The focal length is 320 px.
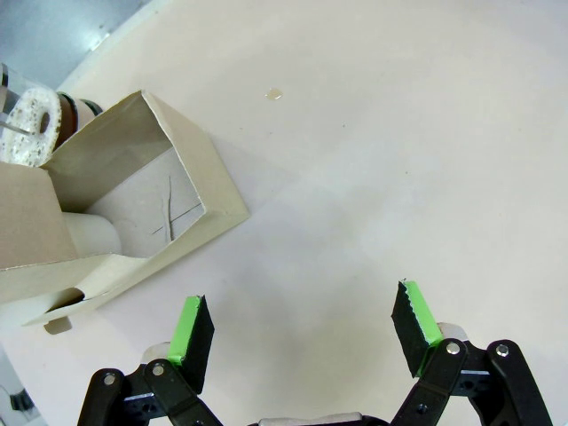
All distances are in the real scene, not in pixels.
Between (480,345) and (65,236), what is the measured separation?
309mm

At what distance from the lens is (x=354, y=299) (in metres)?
0.232

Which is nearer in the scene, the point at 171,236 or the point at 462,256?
the point at 462,256

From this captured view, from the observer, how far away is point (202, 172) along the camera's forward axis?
0.187 meters

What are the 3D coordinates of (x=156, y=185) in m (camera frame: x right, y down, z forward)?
(-0.108, -0.027, 0.258)

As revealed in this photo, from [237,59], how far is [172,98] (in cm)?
6.6

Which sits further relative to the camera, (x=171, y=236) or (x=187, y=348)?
(x=171, y=236)

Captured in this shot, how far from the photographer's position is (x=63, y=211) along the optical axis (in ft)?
0.790

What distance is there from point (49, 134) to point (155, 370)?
0.581 ft

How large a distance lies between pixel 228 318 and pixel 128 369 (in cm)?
12.0

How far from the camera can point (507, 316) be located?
0.214 m

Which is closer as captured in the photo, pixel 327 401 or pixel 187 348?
pixel 187 348

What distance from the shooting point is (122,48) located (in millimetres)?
273

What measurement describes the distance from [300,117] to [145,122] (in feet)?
0.386

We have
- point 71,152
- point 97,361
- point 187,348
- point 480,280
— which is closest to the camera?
point 187,348

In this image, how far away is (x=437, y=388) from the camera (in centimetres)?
7.0

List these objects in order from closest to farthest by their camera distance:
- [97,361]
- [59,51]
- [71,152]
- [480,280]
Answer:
[71,152], [480,280], [97,361], [59,51]

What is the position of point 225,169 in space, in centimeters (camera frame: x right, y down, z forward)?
(-4.5, -3.8, 24.8)

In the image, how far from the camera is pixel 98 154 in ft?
0.668

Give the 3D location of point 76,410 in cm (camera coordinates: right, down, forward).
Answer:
(-23.2, 21.6, 26.0)

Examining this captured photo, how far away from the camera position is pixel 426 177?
0.230m

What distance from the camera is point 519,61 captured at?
221mm

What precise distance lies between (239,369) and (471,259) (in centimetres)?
20.5
